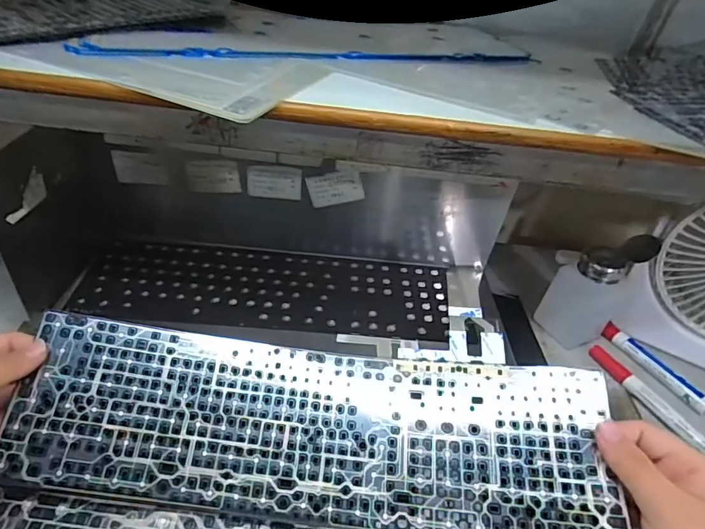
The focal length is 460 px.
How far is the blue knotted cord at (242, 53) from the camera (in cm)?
37.0
